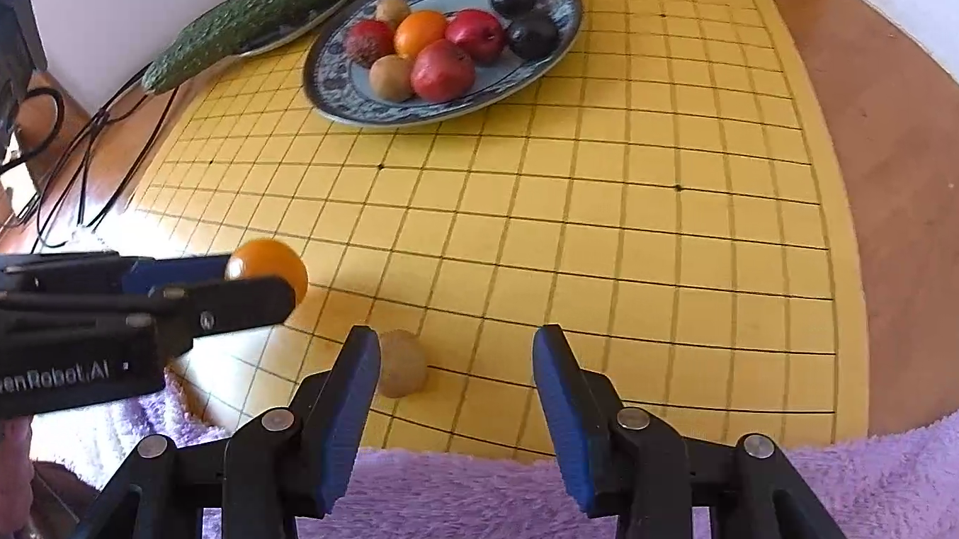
Judging by the image, which way, down or up, should the small tan-brown round fruit located at (404, 357) go to reach the red fruit located at (443, 73)?
A: down
B: up

B

Toward the orange located at (423, 27): does the small tan-brown round fruit located at (404, 357) go closer to the camera or farther from the camera?
A: closer
B: farther

B

The blue-patterned plate located at (337, 86) doesn't move, so does the small tan-brown round fruit located at (404, 357) have to travel farther from the camera or closer to the camera to get to it?
A: closer
B: farther

B

Is the width of the red fruit located at (443, 73) too great for fingers that open to 4.5 centimeters?
A: No
B: Yes

A

Which way in the image, up or down, should the robot move the orange located at (423, 27) to put it at the small tan-brown round fruit located at (404, 357)?
A: up
B: down

B

Say whether the small tan-brown round fruit located at (404, 357) appears up or down from the blue-patterned plate located at (337, 86) in the image.
A: down
B: up

A

